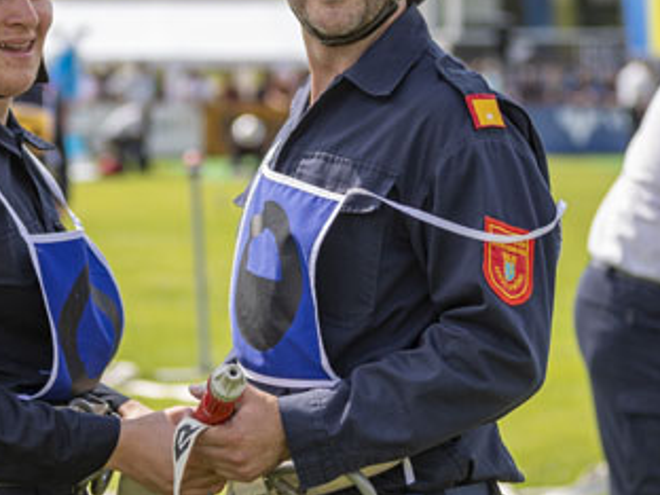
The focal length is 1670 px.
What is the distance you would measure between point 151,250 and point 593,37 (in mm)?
34026

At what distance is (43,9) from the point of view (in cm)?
366

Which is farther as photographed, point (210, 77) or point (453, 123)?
point (210, 77)

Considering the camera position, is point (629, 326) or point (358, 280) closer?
point (358, 280)

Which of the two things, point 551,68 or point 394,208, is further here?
point 551,68

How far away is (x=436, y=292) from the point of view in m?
3.38

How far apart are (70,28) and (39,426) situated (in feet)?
123

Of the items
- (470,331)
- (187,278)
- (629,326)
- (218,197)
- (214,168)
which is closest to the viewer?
(470,331)

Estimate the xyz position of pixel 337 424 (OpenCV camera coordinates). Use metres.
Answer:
(0.01, 0.35, 3.31)

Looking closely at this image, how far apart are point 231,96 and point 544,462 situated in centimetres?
2990

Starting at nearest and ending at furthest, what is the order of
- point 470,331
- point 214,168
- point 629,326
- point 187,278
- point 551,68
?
point 470,331
point 629,326
point 187,278
point 214,168
point 551,68

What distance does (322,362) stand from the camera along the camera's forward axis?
11.3 feet

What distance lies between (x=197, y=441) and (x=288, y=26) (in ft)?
146

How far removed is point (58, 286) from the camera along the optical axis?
3.47 m

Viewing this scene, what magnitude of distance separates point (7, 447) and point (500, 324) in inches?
39.3

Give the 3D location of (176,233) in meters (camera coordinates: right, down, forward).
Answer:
(-2.14, -0.19, 23.35)

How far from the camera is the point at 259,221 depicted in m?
3.57

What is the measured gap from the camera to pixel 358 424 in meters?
3.29

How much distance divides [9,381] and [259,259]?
0.58 meters

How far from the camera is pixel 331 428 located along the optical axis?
3307 millimetres

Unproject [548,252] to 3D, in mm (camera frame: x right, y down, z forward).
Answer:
(461, 11, 3510)

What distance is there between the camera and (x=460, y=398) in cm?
331

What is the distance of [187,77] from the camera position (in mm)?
44077
